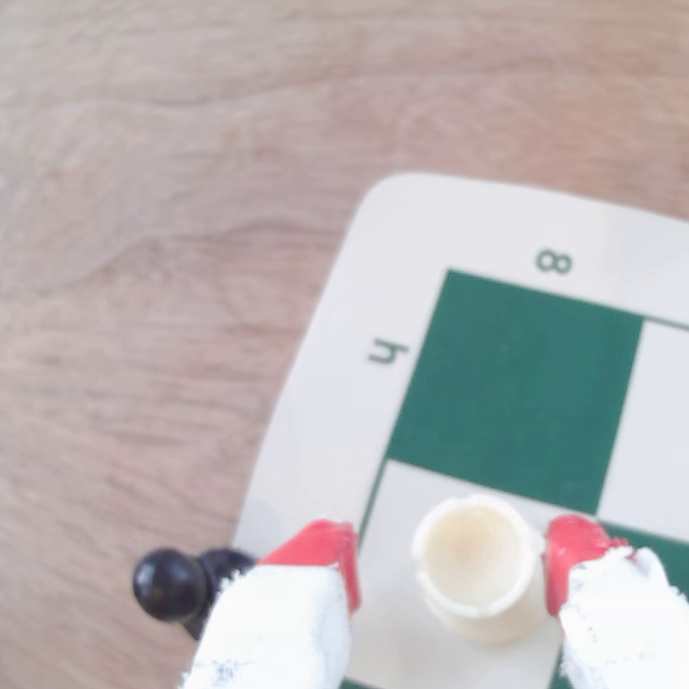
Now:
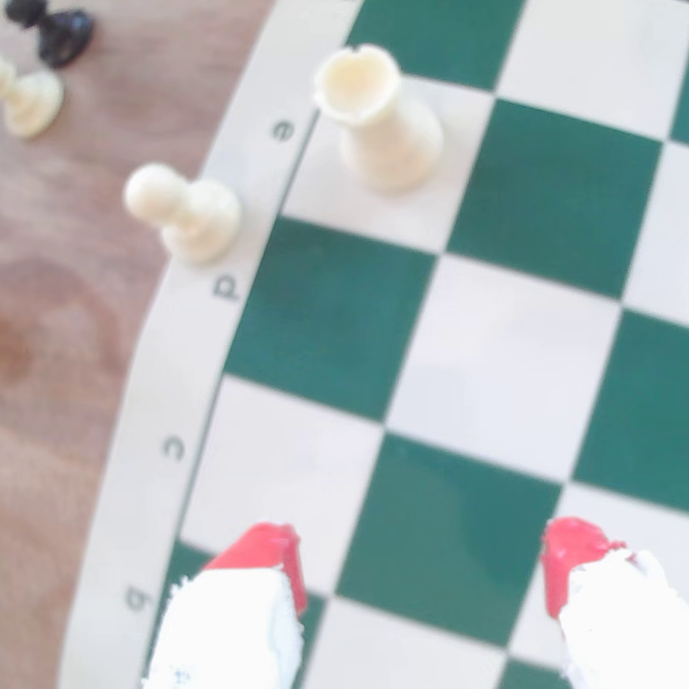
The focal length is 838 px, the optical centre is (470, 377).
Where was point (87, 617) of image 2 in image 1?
out of view
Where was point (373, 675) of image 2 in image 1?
out of view
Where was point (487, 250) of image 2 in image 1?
out of view
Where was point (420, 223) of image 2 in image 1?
out of view
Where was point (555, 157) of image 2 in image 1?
out of view
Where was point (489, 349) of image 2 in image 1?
out of view
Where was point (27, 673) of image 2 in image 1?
out of view
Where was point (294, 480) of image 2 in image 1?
out of view
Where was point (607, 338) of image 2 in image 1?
out of view
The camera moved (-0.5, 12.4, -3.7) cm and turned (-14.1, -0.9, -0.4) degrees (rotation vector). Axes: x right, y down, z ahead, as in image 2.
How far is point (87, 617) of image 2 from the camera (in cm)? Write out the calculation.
In image 1: out of view, so can't triangulate
Estimated depth ≈ 16.6 cm
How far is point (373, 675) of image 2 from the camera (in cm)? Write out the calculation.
In image 1: out of view, so can't triangulate
Estimated depth ≈ 15.8 cm
